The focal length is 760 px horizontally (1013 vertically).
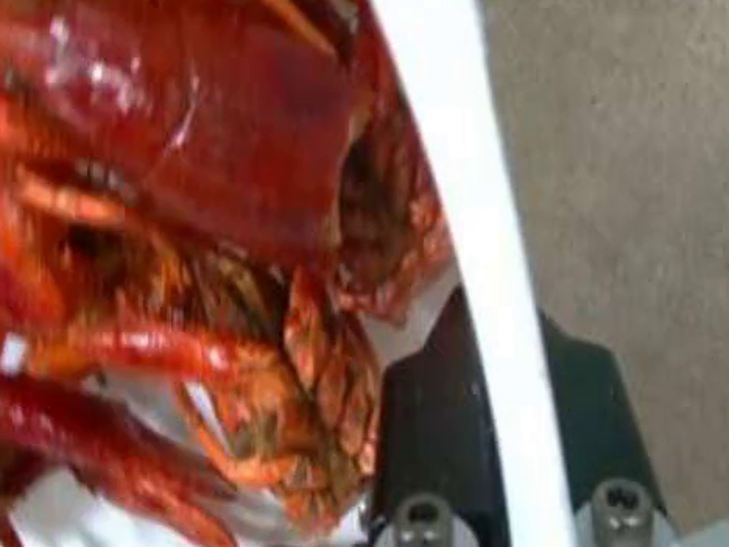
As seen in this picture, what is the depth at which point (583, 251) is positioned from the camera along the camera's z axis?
0.67 metres

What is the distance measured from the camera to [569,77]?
0.66 m

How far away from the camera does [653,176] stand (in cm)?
64.4

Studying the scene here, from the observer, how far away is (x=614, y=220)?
65.8cm

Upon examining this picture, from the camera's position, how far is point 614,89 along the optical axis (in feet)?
2.12

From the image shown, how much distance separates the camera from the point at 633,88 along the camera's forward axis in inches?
25.27
